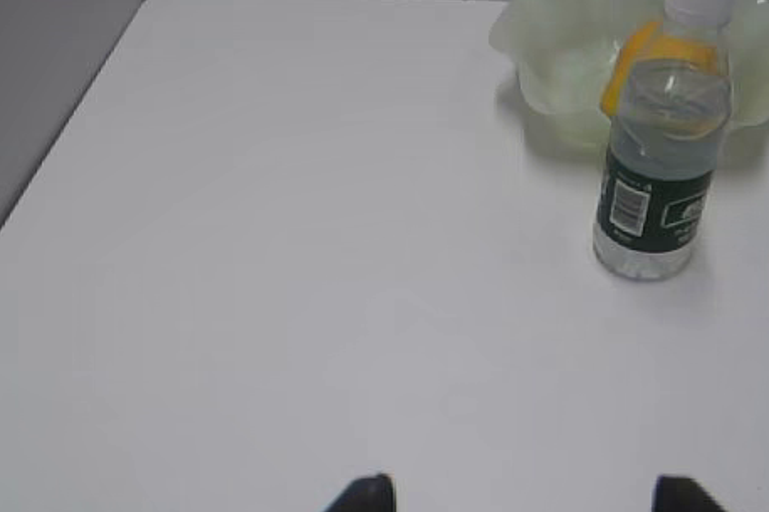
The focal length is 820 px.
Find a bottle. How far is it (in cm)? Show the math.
Position in the image: (667, 130)
Endpoints: (619, 105), (722, 133)
Span in pixels = sqrt((722 - 619)^2 + (133 - 105)^2) = 107 px
Actual span ≈ 5.3 cm
Distance = focal length * actual span / span in pixels = 820 * 5.3 / 107 = 40.6 cm
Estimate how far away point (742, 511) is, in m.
0.383
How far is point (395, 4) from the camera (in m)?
0.680
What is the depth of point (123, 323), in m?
0.446
